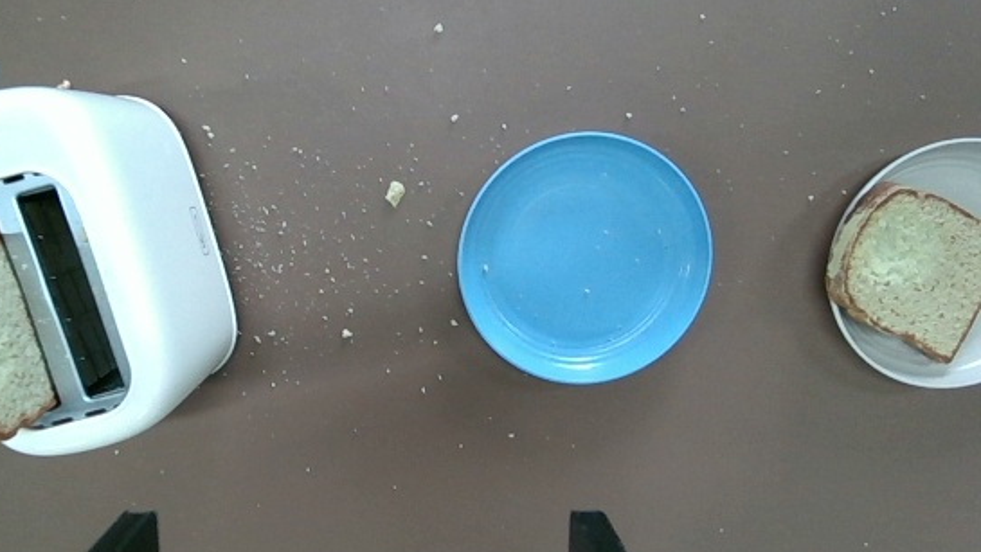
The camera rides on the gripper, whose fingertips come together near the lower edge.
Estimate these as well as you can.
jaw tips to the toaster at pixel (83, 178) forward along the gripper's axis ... 24.3 cm.
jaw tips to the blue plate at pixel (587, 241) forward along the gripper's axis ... 39.7 cm.
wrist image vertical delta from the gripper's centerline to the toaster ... Up: 9.0 cm.
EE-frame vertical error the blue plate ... Up: 4.5 cm.
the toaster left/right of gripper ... Left.
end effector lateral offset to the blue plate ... Right: 15.0 cm.
